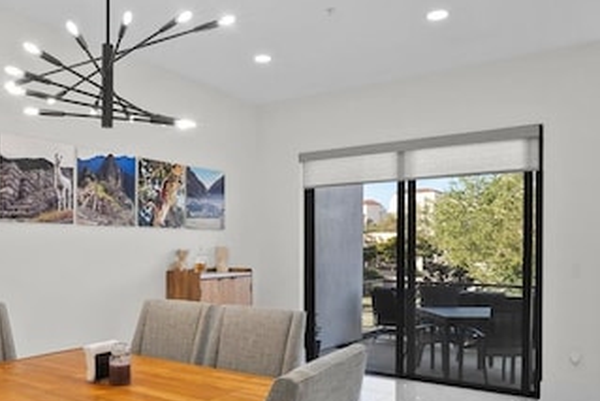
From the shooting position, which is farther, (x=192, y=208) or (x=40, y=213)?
(x=192, y=208)

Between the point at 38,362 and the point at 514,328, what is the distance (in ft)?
13.2

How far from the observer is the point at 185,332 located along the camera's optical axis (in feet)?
9.31

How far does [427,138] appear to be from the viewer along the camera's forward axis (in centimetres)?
519

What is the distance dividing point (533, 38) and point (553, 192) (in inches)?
48.7

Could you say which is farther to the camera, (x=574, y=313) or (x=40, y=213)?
(x=574, y=313)

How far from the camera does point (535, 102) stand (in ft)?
15.7

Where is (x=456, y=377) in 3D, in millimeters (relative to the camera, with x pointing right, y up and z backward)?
(1450, -1688, -5087)

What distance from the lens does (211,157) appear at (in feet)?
17.7

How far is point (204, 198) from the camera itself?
5246 millimetres

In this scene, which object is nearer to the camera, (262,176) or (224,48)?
(224,48)

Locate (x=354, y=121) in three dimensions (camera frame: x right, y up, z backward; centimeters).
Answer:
(52, 79, -560)

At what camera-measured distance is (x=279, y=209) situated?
593 centimetres

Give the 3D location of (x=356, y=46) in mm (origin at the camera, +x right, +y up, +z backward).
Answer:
(427, 1231, -4487)

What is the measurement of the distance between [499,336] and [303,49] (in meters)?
3.06

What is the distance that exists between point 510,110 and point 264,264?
113 inches

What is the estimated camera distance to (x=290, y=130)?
5964 millimetres

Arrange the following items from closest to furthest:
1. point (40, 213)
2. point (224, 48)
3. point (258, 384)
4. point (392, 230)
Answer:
point (258, 384) < point (40, 213) < point (224, 48) < point (392, 230)

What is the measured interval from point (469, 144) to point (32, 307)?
392 centimetres

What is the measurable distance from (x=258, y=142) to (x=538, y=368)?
360 centimetres

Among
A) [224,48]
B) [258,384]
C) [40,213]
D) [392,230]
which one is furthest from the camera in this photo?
[392,230]

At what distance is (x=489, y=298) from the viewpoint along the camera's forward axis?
5.03 metres

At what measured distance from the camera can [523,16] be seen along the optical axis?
13.3ft
